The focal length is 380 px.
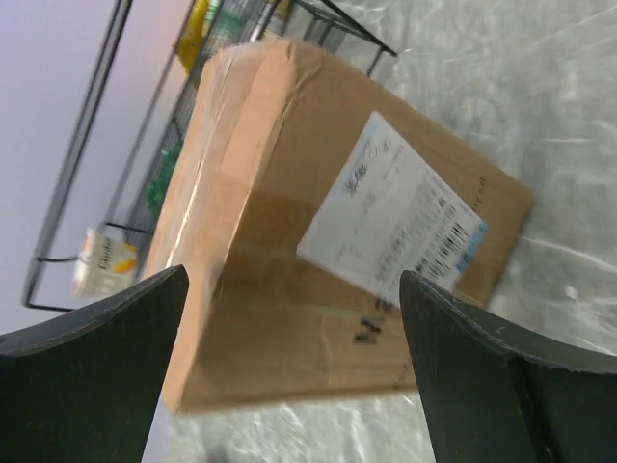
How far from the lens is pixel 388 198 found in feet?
0.631

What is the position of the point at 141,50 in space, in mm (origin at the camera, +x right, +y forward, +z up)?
(-277, 623, 305)

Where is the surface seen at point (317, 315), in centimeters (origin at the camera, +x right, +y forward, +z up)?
(0.5, 19.0, -4.1)

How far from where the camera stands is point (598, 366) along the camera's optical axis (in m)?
0.063

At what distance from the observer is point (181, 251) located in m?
0.186

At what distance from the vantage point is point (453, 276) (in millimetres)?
246

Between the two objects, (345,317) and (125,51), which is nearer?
(345,317)

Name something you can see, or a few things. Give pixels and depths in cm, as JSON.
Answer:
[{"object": "box", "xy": [269, 271], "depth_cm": 16.6}]

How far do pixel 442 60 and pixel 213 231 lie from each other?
0.315 m

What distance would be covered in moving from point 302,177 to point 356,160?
3.0cm

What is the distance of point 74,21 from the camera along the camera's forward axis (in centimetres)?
55.9

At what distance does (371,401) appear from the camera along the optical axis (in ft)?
1.131

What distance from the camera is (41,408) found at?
0.231 feet

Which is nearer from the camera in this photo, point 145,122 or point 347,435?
point 347,435

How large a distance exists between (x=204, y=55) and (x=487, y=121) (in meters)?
0.448

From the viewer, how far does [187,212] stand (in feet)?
0.626

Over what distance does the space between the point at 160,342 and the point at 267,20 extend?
0.564 meters

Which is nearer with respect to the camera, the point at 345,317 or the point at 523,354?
the point at 523,354
